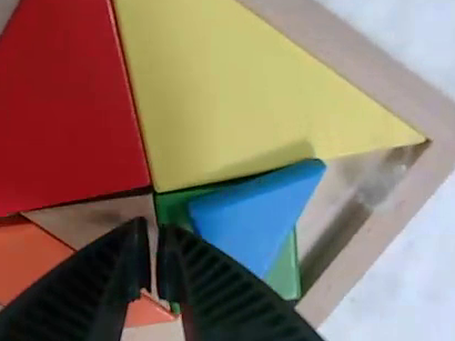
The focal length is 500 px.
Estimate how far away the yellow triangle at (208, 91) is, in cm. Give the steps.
True size ≈ 4.7 cm
Endpoints: (151, 172), (261, 18)
Size in pixels = √((261 − 151)² + (172 − 18)²) = 189 px
Depth = focal length × true size ÷ size in pixels = 500 × 4.7 ÷ 189 = 12.4 cm
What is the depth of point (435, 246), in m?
0.150
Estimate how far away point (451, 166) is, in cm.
13.4
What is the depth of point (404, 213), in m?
0.139
